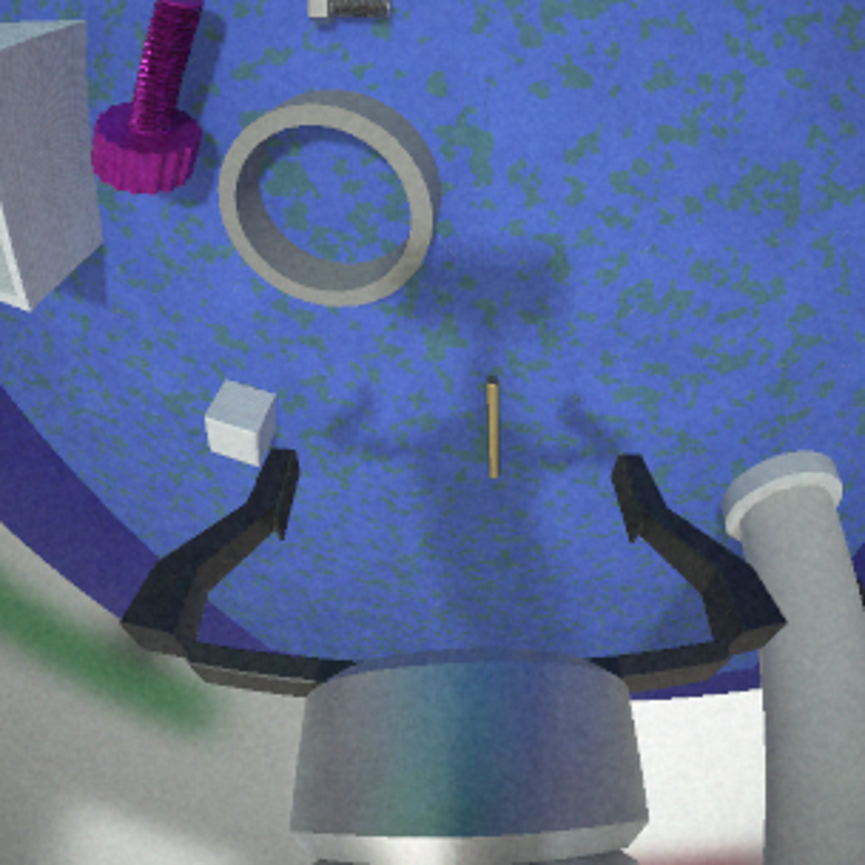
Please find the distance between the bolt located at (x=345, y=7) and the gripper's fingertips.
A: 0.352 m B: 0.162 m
B
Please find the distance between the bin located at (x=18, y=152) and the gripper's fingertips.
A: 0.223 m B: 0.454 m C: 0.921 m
A
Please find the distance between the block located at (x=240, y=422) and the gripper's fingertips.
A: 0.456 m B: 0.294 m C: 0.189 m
C
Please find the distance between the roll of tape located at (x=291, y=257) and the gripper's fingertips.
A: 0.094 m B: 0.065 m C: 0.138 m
C
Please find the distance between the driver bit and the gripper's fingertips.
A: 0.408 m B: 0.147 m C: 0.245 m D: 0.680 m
B
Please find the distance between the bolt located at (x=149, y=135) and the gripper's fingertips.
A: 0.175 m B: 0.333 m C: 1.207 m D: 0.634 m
A
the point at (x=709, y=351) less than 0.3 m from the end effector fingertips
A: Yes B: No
A
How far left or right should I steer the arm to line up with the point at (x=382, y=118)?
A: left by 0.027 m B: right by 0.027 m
A
